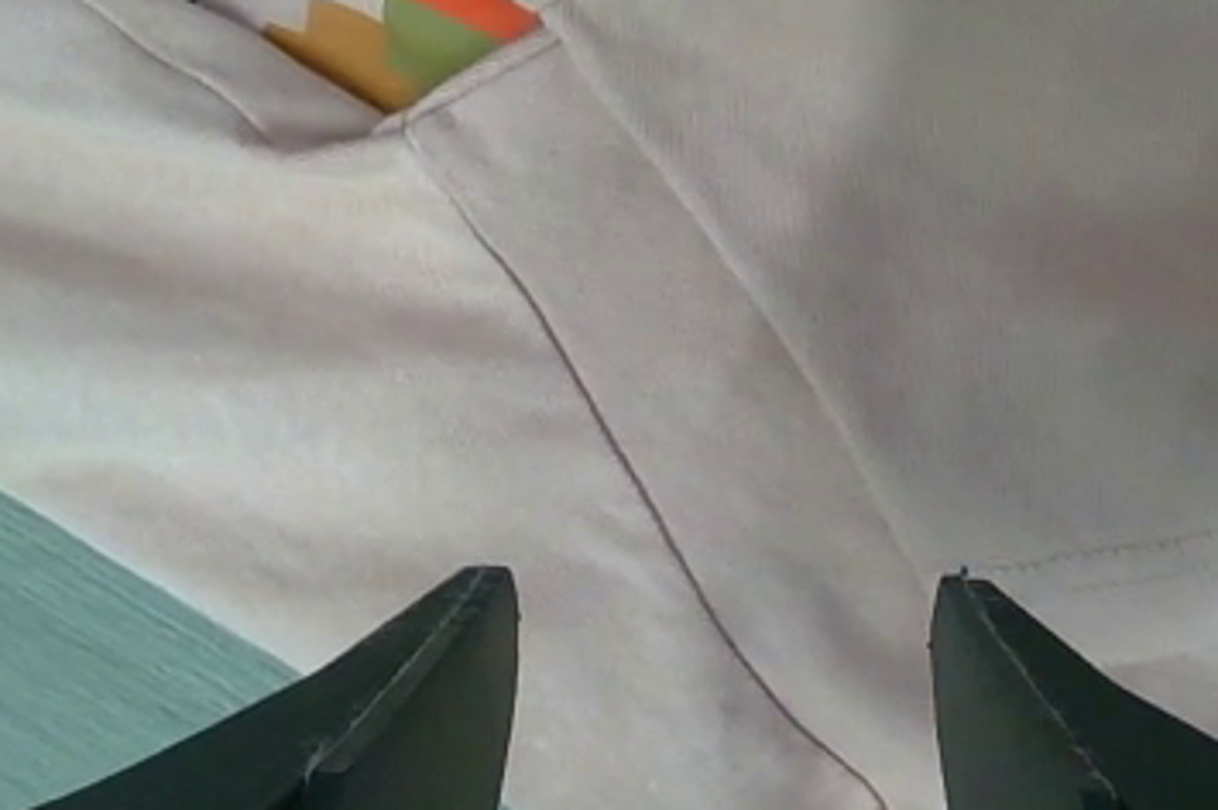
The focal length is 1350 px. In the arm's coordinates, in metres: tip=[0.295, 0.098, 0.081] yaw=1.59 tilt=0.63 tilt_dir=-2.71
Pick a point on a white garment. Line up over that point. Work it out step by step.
White garment: at (1161, 125)
Where the gripper would land: (832, 452)
Gap right in the image ≈ 0.043 m
Gap up in the image ≈ 0.050 m
Image right, in the arm's axes = (cos(yaw), sin(yaw)) = (cos(1.59), sin(1.59)) = (-0.019, 1.000)
Image up, in the arm's axes = (-sin(yaw), cos(yaw)) = (-1.000, -0.019)
Move = gap right × image right + gap up × image up = 0.043 × (-0.019, 1.000) + 0.050 × (-1.000, -0.019) = (-0.051, 0.042) m
New position = tip + move = (0.295, 0.098) + (-0.051, 0.042) = (0.244, 0.140) m
Length of the move = √((-0.051)² + 0.042²) = 0.066 m
Lined up to begin with (within 0.02 m)? 0.066 ≥ 0.02, so no
